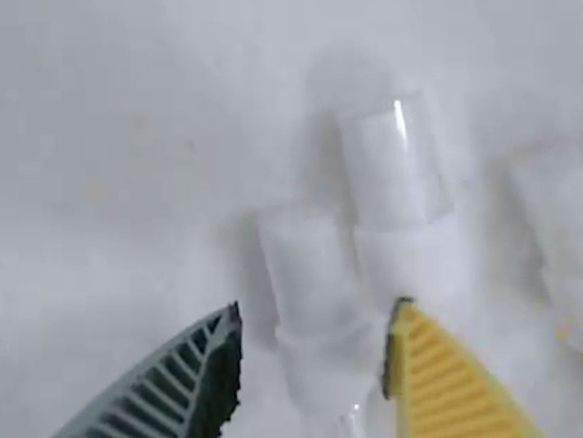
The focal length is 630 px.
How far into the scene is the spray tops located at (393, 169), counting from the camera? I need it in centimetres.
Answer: 13.6
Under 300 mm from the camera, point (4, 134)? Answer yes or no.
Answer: Yes
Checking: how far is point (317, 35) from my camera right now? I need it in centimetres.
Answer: 13.4
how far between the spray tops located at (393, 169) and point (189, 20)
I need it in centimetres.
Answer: 5.3
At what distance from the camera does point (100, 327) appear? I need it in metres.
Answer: 0.148
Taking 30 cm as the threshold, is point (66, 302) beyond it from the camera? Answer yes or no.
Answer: No
